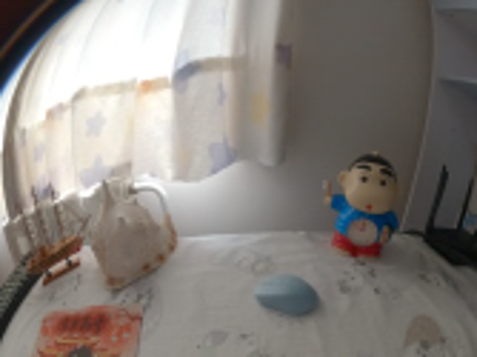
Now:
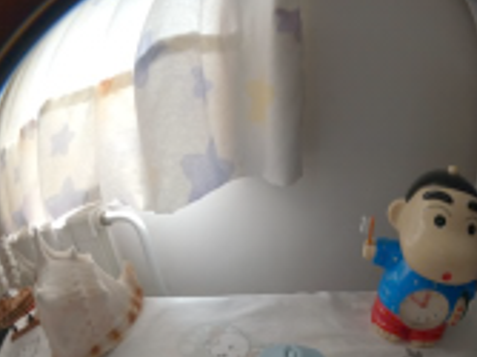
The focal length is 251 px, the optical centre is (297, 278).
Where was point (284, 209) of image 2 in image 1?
[271, 184]
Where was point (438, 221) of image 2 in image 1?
[363, 179]
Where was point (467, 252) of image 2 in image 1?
[380, 194]
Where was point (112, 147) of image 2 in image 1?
[150, 132]
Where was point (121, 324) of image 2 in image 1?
[165, 251]
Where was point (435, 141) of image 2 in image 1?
[383, 135]
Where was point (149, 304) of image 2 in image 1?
[182, 241]
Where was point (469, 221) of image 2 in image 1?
[381, 178]
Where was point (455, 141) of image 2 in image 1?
[399, 134]
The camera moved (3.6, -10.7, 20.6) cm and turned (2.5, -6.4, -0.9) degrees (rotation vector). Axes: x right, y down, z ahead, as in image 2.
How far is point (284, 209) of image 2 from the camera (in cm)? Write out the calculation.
Match in image 1: (271, 184)
Lens distortion: too large to triangulate
Depth by eye ≈ 55.3 cm
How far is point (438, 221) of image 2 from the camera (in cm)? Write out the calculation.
Match in image 1: (363, 179)
Lens distortion: too large to triangulate
Depth by eye ≈ 20.5 cm
